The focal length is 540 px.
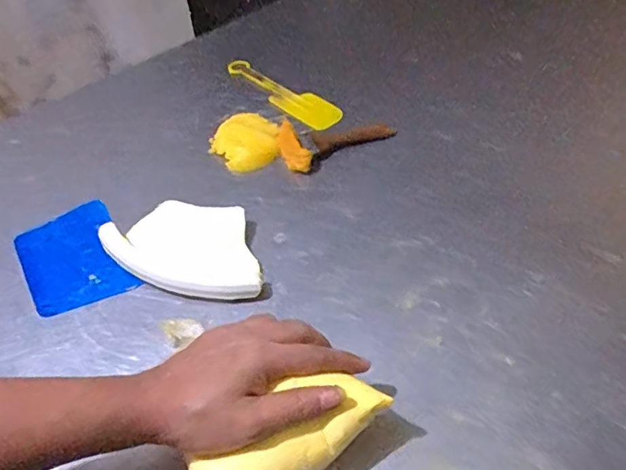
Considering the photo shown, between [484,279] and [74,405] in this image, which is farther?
[484,279]

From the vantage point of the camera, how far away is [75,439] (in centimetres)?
29.8

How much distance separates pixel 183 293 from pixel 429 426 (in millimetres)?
235

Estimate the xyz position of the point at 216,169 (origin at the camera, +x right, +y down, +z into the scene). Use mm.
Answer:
(-109, -74, 612)

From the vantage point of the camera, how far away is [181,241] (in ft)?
1.684

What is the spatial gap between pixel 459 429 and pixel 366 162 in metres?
0.303

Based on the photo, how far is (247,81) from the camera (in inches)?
29.09

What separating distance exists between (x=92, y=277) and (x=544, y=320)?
1.308 ft

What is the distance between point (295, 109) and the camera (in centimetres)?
64.9

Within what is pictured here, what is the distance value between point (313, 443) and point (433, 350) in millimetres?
138

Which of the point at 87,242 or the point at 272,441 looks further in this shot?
the point at 87,242

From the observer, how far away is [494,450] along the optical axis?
0.375 metres

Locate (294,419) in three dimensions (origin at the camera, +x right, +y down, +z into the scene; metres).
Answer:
(-0.012, 0.114, 0.334)

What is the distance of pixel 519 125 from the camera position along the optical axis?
2.009ft

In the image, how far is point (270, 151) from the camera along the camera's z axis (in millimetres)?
608

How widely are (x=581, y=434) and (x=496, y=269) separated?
154 mm

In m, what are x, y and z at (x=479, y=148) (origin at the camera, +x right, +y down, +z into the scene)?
(0.186, -0.097, 0.606)

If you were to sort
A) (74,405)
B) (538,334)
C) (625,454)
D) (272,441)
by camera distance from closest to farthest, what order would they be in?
(74,405) < (272,441) < (625,454) < (538,334)

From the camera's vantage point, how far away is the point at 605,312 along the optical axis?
1.480ft

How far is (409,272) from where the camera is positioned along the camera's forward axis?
0.492 m

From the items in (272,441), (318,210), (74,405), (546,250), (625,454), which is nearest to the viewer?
(74,405)

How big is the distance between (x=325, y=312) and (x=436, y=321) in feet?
0.307

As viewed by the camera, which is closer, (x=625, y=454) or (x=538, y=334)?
(x=625, y=454)
